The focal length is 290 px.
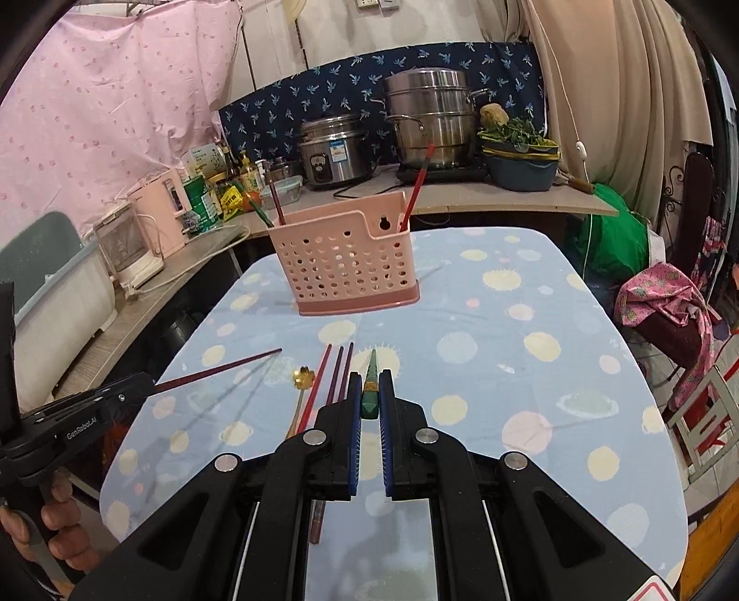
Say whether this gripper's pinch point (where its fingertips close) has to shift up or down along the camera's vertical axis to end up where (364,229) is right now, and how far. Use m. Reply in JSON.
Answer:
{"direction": "up", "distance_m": 0.135}

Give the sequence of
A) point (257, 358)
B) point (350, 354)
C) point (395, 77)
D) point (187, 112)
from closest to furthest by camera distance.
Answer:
point (350, 354), point (257, 358), point (395, 77), point (187, 112)

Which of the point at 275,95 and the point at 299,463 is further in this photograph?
the point at 275,95

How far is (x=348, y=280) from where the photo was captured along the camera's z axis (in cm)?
38.6

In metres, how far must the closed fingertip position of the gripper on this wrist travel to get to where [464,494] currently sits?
0.080

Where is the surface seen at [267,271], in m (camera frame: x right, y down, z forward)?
(-0.230, -0.086, 0.599)

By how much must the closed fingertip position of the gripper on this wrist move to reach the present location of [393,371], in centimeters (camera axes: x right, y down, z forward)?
(2.3, 3.1, 18.2)

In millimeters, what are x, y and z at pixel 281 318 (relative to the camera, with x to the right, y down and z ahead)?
(-142, 13, 440)

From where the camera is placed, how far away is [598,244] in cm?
66.7

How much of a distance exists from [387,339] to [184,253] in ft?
2.161

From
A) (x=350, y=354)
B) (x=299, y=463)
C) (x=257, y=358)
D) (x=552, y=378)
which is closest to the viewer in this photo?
(x=299, y=463)

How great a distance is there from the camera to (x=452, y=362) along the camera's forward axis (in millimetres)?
302

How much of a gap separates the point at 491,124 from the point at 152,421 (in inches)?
44.90

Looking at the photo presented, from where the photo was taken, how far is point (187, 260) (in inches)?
24.06

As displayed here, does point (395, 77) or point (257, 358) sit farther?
point (395, 77)

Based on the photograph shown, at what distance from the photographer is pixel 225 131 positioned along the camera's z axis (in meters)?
1.073

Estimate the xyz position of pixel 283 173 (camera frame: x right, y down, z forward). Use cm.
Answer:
(-36.3, -56.9, 105.1)

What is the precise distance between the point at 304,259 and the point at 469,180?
64.9 cm

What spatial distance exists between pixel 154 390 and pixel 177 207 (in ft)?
2.557

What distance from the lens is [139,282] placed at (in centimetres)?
54.8

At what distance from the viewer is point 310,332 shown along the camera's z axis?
39.7 centimetres

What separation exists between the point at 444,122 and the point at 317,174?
461 millimetres

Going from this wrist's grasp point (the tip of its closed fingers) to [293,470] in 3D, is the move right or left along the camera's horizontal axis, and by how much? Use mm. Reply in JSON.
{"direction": "left", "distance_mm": 20}

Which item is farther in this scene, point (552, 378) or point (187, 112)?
point (187, 112)

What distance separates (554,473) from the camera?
6.88 inches

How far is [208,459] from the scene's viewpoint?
0.250 meters

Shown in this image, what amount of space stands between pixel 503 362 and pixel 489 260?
22.8 cm
